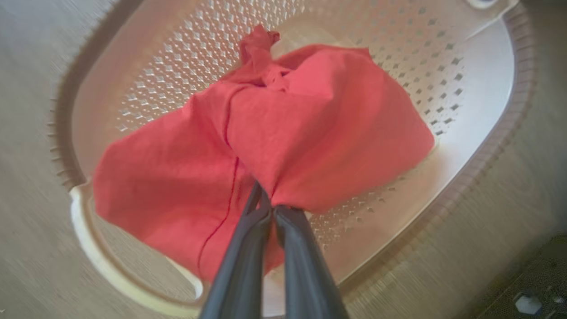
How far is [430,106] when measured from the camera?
20.3 centimetres

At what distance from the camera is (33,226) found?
293 millimetres

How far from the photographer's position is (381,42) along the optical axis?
210mm

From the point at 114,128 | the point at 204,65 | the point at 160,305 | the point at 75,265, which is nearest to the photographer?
the point at 160,305

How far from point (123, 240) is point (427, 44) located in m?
0.41

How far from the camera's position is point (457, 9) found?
0.14m

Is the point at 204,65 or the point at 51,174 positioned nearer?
the point at 204,65

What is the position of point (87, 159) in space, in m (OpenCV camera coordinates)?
(-0.140, 0.000, 0.152)

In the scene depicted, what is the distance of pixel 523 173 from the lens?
1.004 feet

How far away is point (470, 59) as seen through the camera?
0.16m

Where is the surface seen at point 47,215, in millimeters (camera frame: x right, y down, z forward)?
(-332, 79, 293)

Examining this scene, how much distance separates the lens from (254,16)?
0.671 ft

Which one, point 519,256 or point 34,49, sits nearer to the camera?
point 34,49

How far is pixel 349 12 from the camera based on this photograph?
209 millimetres

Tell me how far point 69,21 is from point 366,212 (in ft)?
1.41

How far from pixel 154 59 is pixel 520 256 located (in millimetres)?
522

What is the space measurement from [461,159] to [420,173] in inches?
1.26
